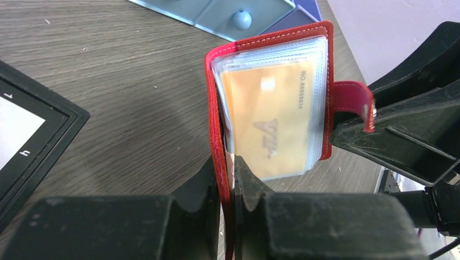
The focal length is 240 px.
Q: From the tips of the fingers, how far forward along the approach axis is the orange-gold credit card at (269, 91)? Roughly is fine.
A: 3 cm
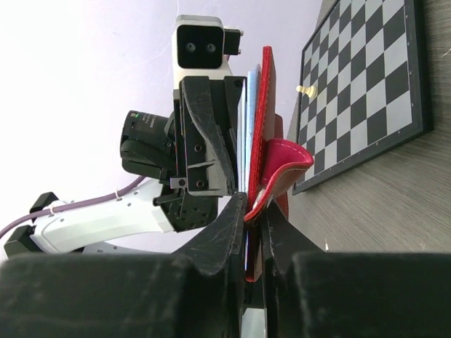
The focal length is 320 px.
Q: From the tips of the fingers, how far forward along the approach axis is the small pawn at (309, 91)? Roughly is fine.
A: 36 cm
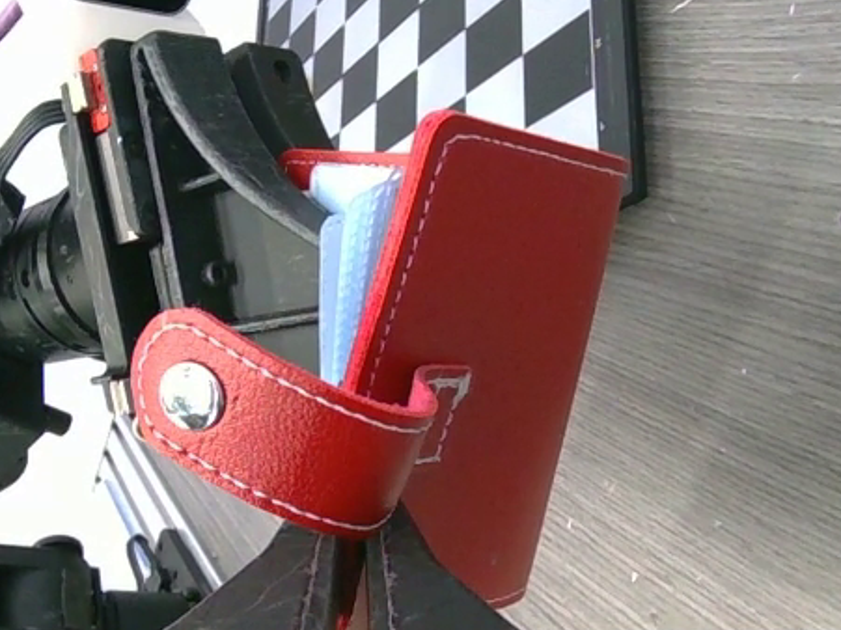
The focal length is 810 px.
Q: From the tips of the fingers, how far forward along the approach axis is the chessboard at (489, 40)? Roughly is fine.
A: 28 cm
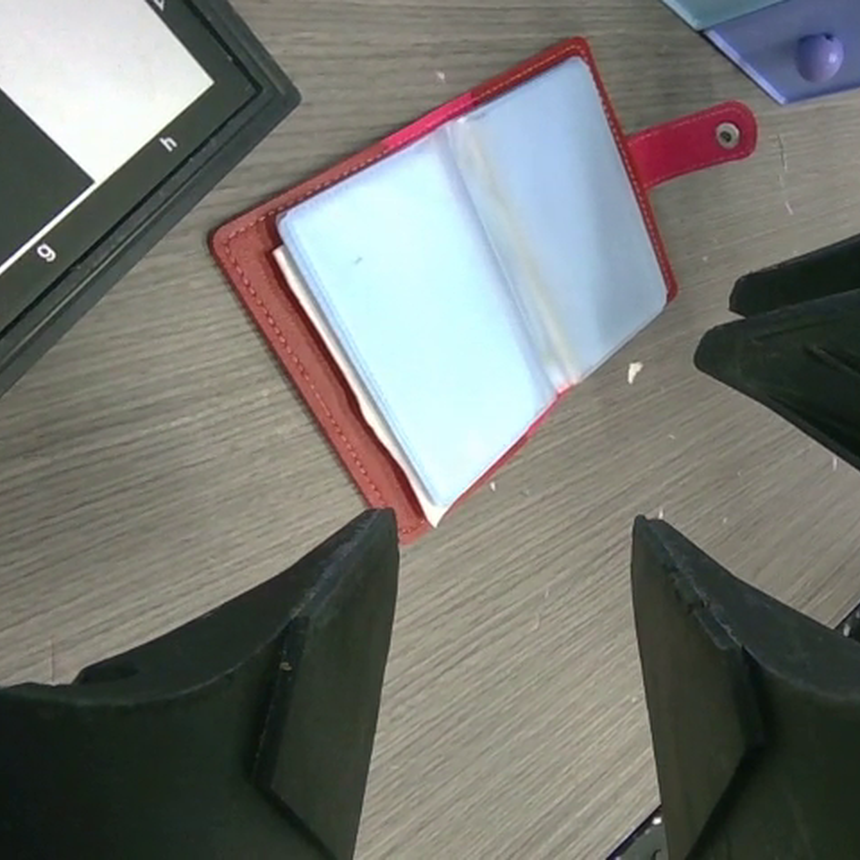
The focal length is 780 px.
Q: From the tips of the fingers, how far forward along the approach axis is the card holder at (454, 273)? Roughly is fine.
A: 10 cm
